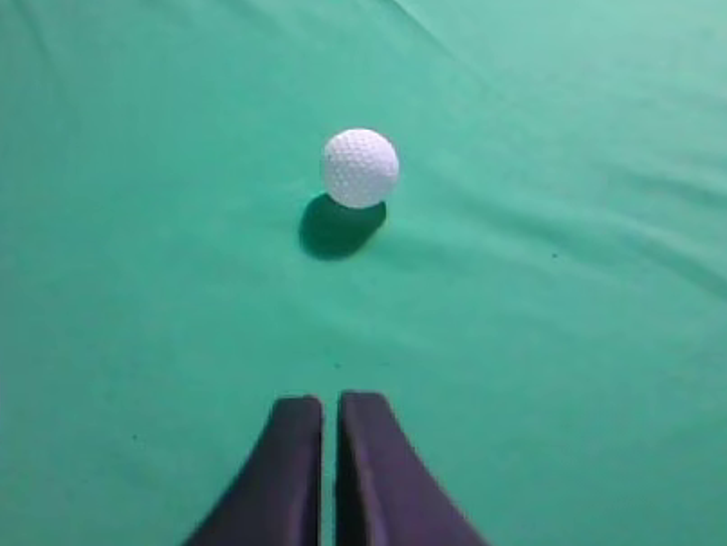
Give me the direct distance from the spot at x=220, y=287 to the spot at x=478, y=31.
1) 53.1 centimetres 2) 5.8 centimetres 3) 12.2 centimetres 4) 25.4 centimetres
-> 4)
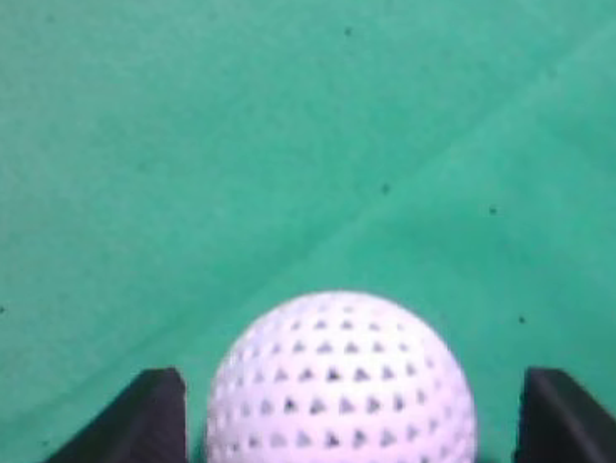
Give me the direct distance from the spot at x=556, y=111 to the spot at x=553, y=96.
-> 0.3 centimetres
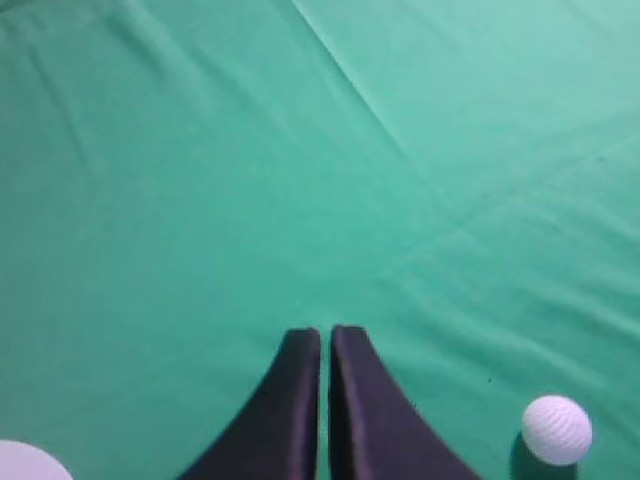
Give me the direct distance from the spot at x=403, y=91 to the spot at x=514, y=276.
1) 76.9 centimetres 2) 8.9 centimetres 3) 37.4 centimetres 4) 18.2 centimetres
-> 4)
